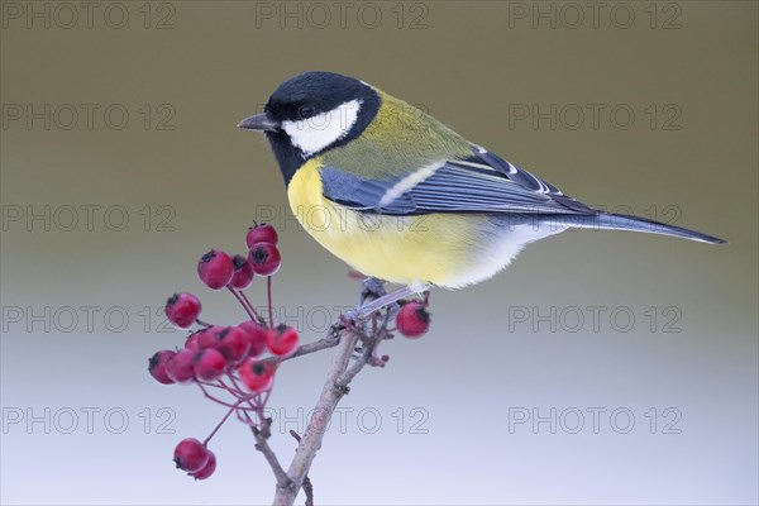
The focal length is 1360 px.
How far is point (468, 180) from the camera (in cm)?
37.8
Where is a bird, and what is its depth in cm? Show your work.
Location: (413, 189)
Endpoints: (238, 124), (724, 242)
Span in the image = √((724 − 238)² + (242 − 124)²) = 500 px
True span ≈ 13.5 cm
Distance = focal length × true span ÷ span in the image = 1360 × 13.5 ÷ 500 = 36.7 cm
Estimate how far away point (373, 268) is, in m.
0.357
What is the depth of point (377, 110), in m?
0.383
